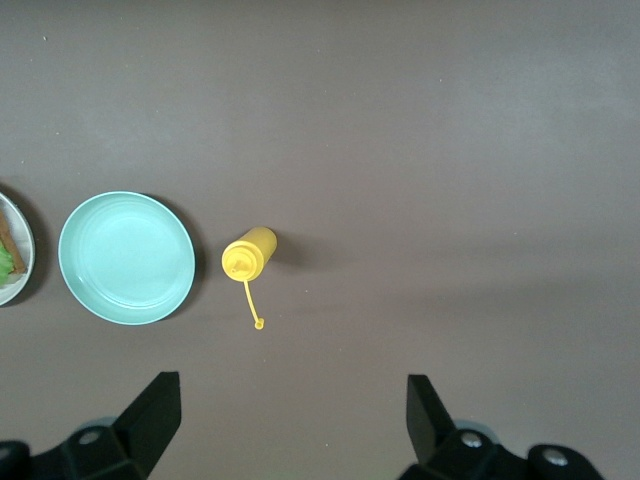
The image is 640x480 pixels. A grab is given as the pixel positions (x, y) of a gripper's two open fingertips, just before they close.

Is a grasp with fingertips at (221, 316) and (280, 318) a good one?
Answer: No

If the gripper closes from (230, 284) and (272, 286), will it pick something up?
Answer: Yes

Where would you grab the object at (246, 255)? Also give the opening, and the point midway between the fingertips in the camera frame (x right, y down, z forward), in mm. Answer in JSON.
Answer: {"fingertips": [[214, 267], [277, 268]], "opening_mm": 73, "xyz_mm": [-88, 30, 447]}

